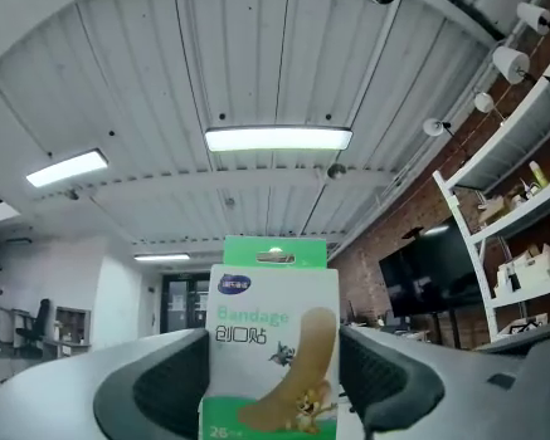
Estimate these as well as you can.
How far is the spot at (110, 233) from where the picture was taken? 119.8 in.
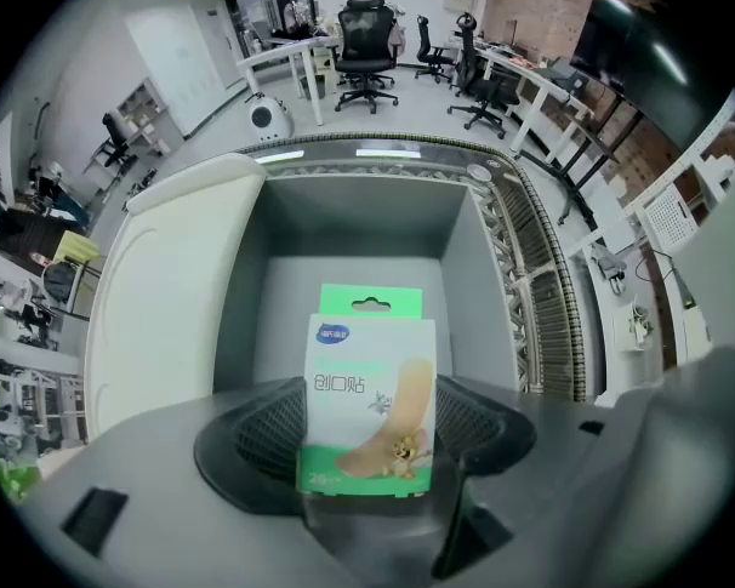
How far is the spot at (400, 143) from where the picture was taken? 7.5 in.
